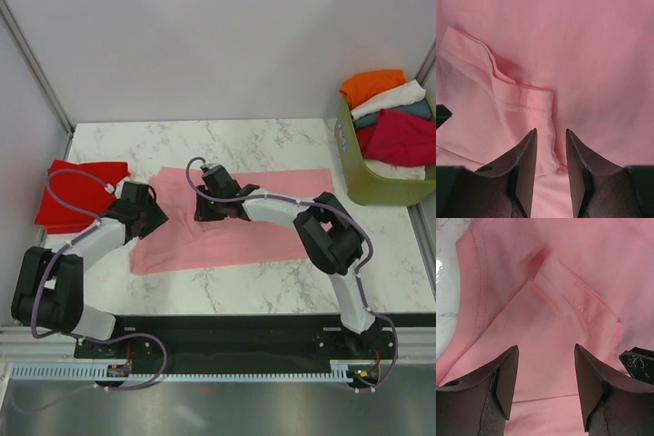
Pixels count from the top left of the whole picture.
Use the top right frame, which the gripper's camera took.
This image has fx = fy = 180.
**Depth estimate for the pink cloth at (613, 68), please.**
135 mm

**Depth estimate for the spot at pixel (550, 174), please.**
185 mm

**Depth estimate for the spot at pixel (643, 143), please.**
136 mm

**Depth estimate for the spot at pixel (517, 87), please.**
176 mm

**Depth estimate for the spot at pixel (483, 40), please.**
187 mm

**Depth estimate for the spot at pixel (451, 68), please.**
217 mm

